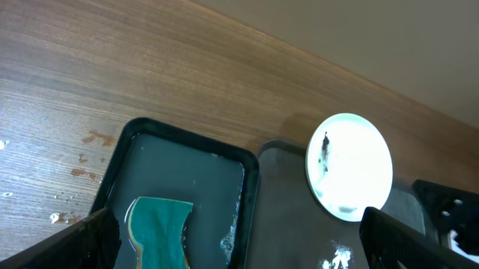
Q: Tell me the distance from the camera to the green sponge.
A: It's roughly 28.3 cm from the lens.
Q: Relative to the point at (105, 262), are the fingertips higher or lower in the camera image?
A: In the camera image, the fingertips appear higher than the point at (105, 262).
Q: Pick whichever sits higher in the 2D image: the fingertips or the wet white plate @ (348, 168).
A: In the 2D image, the wet white plate @ (348, 168) appears higher than the fingertips.
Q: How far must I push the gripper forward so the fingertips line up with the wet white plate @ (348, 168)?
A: Approx. 29.8 cm.
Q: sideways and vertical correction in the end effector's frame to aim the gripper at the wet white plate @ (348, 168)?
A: Aligning the claw with the wet white plate @ (348, 168) in the gripper frame takes 19.7 cm to the right and 17.6 cm down.
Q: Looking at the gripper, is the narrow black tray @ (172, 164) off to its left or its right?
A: Pretty sure it's left.
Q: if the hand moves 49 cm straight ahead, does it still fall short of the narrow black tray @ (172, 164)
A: no
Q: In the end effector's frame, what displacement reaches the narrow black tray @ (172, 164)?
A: Shift 9.4 cm to the left, 11.4 cm down and 21.7 cm forward.
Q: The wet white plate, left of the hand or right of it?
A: right
